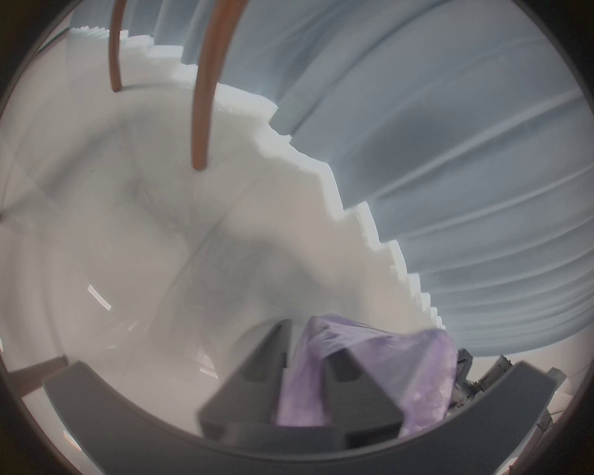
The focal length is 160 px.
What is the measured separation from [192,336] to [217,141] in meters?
0.355

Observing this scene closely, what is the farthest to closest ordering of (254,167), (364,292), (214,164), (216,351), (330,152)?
1. (364,292)
2. (330,152)
3. (254,167)
4. (214,164)
5. (216,351)

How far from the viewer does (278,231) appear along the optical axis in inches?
12.24

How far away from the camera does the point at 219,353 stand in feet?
0.648

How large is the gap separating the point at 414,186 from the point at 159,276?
0.578 m

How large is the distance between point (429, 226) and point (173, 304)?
1.853 ft

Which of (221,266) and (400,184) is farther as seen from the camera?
(400,184)

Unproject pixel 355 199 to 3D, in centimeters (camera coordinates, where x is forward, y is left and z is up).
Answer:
(36.5, -14.0, 9.1)

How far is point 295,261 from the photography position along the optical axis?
0.316 m

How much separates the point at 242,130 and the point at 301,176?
0.180m

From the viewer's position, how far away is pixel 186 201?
0.225 meters

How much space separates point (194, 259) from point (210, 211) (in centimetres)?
8.2

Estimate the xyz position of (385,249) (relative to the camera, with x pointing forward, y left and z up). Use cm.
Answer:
(53.3, -31.8, -4.3)

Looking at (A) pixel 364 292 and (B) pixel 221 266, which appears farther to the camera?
(A) pixel 364 292

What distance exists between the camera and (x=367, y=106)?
23.8 cm

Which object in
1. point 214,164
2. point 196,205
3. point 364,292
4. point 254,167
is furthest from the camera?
point 364,292

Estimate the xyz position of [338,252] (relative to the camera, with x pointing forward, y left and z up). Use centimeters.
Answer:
(39.1, -10.4, -3.8)

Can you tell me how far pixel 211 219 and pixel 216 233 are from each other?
0.080 feet

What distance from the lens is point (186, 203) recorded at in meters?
0.225

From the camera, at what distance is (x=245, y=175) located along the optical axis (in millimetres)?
297

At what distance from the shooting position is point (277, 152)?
14.20 inches

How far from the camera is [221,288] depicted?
228mm

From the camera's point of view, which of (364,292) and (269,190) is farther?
(364,292)
